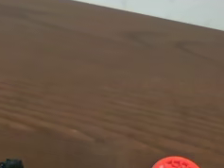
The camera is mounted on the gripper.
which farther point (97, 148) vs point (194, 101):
point (194, 101)
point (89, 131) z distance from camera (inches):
13
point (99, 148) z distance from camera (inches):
13
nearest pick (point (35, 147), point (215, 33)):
point (35, 147)
